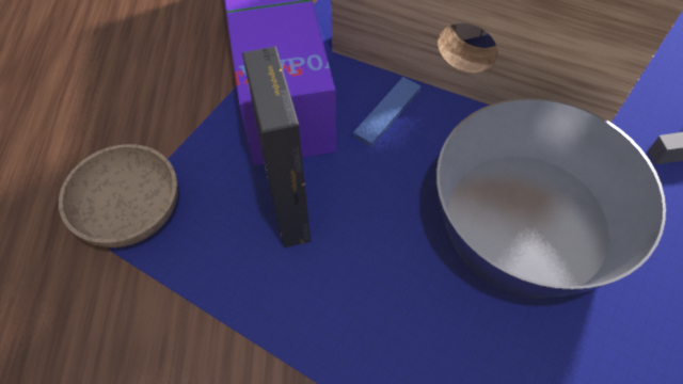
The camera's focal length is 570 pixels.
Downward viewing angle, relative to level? Approx. 58 degrees.
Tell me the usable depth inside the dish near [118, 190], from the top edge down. Approx. 0.014 metres.
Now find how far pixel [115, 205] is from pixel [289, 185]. Approx. 0.134 metres.
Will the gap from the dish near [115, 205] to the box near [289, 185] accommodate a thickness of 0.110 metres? No.
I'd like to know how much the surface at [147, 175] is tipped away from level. Approx. 1 degree.
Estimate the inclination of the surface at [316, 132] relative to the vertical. Approx. 0 degrees.
